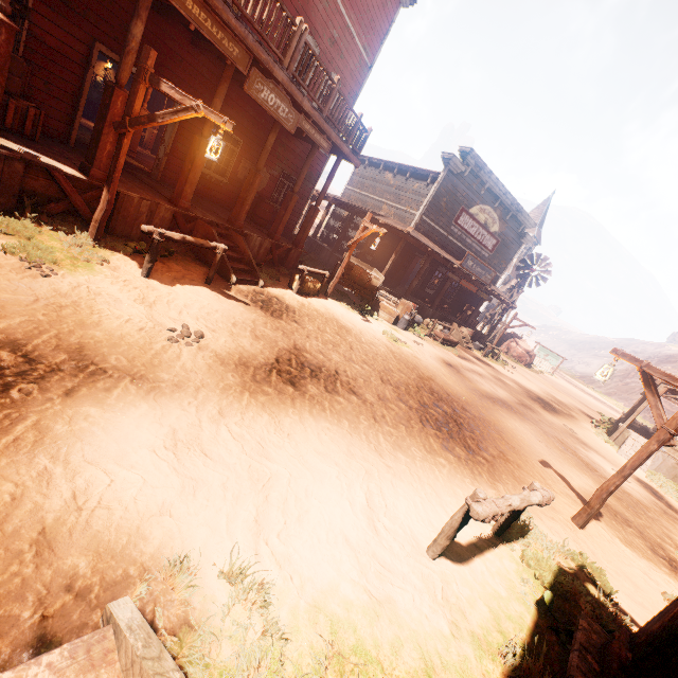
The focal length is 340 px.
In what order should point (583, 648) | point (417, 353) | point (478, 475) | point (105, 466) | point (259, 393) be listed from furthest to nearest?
point (417, 353) > point (478, 475) > point (259, 393) > point (105, 466) > point (583, 648)

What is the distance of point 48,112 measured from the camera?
751 cm

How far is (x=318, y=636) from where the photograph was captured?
2367mm

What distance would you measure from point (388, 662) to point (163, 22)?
1249 cm

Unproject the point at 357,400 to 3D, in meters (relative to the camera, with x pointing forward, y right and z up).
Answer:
(6.12, 0.33, -1.12)

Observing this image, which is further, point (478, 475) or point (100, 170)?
point (100, 170)

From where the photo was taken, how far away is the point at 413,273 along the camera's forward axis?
29.7 m

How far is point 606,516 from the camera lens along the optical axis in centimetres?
734

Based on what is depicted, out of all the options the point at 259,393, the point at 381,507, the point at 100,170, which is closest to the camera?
the point at 381,507

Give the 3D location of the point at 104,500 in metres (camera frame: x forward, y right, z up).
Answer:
(2.45, -1.70, -1.17)

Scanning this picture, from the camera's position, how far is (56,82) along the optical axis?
7344 mm

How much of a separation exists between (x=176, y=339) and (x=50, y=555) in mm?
3070

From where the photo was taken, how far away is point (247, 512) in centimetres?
292

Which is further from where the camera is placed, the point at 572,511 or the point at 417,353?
the point at 417,353

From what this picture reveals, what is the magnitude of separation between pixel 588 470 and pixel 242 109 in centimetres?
1560

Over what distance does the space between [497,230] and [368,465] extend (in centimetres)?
2156

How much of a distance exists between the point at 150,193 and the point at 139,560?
8.18 metres

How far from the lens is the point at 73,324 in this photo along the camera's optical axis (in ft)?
13.1

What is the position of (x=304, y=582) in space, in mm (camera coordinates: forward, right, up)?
(2652, -269, -1902)

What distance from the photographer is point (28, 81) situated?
6.41 metres

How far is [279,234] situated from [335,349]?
5.89 meters

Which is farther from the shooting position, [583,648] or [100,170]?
[100,170]

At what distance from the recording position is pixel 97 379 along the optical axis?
3445 millimetres
